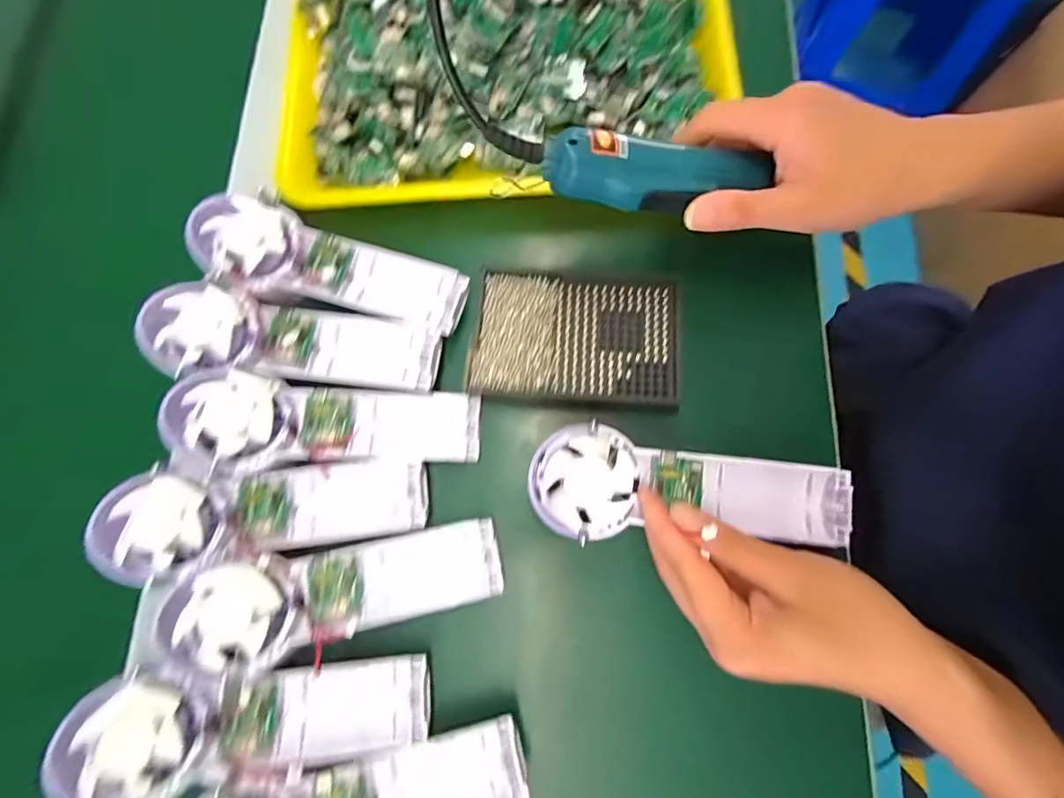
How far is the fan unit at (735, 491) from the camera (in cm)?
27.9
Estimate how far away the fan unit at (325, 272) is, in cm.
31.9
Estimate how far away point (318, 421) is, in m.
0.286
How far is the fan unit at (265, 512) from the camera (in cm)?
28.2
